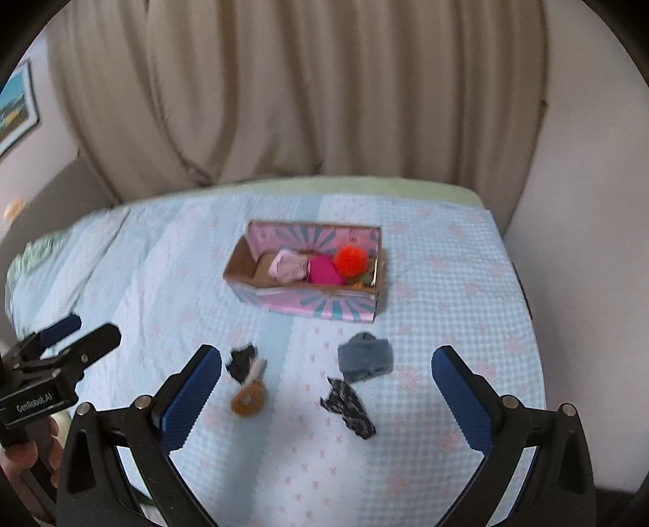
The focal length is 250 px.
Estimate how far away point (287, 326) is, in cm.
51.4
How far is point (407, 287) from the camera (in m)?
0.535
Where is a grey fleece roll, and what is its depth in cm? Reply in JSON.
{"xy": [366, 357], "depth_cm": 38.5}
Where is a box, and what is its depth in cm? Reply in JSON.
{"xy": [246, 269], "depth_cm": 56.6}
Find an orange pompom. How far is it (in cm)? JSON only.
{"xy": [350, 260], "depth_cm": 52.6}
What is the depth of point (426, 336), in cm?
45.7
